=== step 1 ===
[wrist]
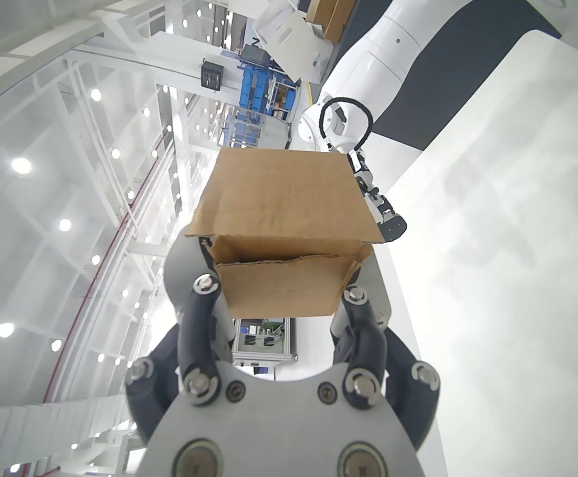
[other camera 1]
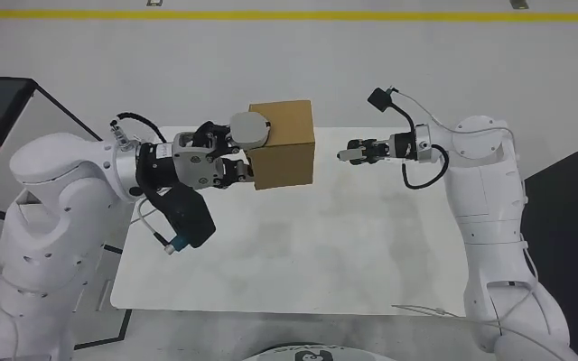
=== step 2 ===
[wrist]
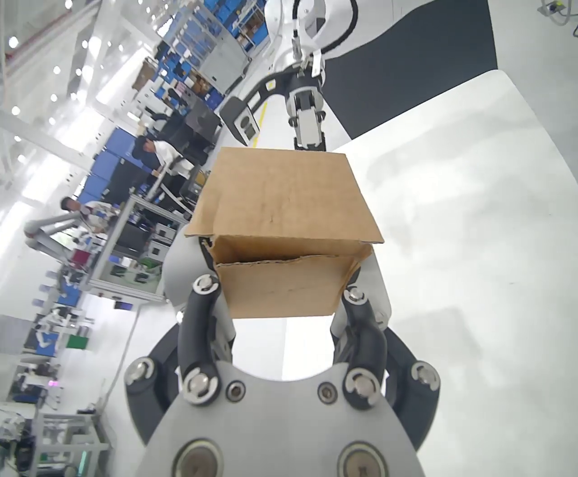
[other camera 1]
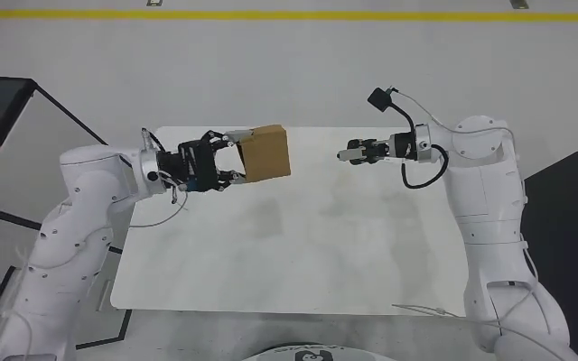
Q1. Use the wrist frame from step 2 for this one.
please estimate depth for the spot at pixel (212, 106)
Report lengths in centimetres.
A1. 581 centimetres.

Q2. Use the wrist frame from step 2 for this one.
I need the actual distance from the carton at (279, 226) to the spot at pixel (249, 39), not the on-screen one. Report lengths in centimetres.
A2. 787 centimetres.

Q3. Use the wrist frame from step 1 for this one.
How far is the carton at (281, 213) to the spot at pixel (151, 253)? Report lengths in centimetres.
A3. 824 centimetres.

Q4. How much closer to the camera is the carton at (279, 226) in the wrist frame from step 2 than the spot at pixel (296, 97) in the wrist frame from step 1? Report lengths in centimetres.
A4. 624 centimetres.

